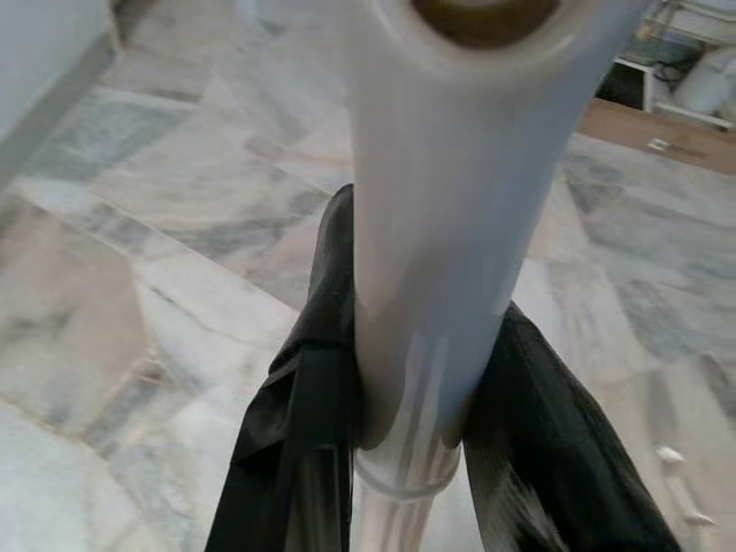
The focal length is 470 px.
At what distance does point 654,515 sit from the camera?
0.06 meters

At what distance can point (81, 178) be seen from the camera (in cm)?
99.1

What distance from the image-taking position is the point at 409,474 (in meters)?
0.09

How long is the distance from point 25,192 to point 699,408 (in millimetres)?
1468

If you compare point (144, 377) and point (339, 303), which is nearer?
point (339, 303)

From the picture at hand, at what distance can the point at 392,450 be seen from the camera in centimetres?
8.2

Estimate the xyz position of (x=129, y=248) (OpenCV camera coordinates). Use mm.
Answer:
(-486, -51, 924)

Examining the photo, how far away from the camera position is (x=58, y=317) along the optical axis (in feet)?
2.72

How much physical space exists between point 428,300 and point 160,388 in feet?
2.78

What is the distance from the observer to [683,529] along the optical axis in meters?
0.82

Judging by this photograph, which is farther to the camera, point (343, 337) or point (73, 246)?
point (73, 246)

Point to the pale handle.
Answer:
(443, 231)

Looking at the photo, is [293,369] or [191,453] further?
[191,453]

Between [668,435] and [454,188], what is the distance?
3.569 feet

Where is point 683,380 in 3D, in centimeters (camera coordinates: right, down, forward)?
(67.6, 23.0, 101.0)

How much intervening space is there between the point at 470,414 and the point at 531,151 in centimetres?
4.3

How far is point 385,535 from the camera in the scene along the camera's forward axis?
10.9 cm

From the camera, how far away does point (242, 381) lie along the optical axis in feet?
2.72
